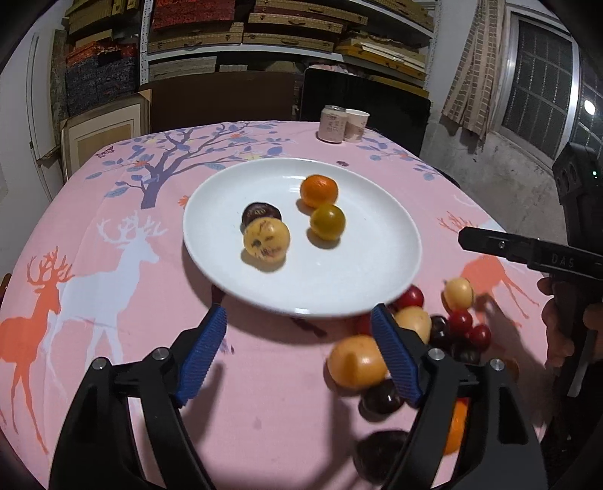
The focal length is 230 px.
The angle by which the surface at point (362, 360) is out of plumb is 82 degrees.
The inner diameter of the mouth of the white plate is 247mm.
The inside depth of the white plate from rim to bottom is 31mm.
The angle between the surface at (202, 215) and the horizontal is 45 degrees.
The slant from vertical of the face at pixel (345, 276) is 88 degrees.
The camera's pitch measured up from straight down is 47 degrees.
